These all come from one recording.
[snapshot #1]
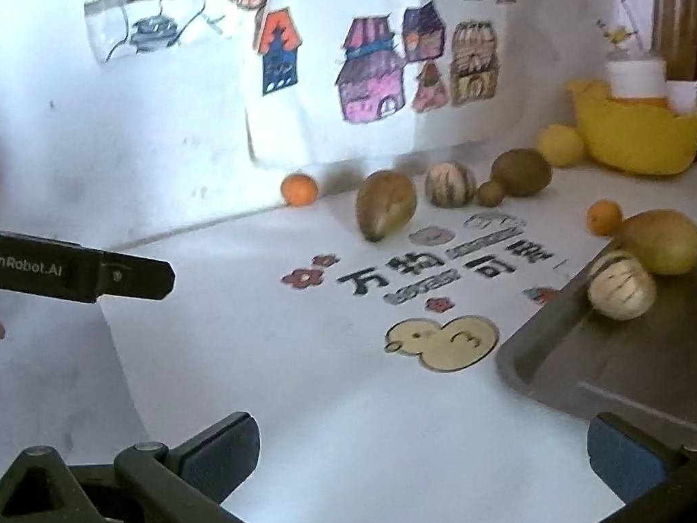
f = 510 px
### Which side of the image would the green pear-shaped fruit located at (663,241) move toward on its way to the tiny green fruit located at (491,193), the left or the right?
Left.

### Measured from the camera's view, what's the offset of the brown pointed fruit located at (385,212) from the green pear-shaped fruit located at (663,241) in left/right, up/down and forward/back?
Left: 0.222 m, up: 0.027 m, forward: 0.054 m.

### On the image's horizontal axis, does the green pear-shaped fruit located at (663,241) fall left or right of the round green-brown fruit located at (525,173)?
Right.

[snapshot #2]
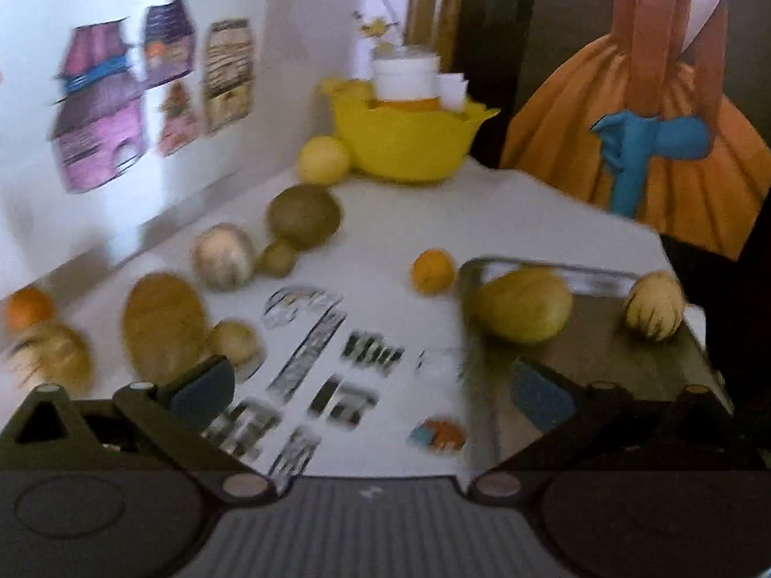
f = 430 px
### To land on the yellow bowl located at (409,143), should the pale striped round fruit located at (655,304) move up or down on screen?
Up.

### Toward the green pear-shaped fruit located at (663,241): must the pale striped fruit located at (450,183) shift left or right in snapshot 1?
Right.

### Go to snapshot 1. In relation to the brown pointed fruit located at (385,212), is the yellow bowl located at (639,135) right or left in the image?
Right.

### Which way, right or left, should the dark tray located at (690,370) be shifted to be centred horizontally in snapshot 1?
Left.

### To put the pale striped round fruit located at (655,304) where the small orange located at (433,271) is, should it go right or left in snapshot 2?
Left.

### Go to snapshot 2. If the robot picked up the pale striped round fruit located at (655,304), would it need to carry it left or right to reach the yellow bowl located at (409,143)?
Left.

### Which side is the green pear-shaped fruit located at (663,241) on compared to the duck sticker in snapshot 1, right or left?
Right.

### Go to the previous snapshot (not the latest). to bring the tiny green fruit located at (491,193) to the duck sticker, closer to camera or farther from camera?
Closer.

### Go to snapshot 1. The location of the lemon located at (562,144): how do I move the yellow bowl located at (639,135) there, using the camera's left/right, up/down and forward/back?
Left: 0.089 m, down: 0.004 m, forward: 0.050 m.

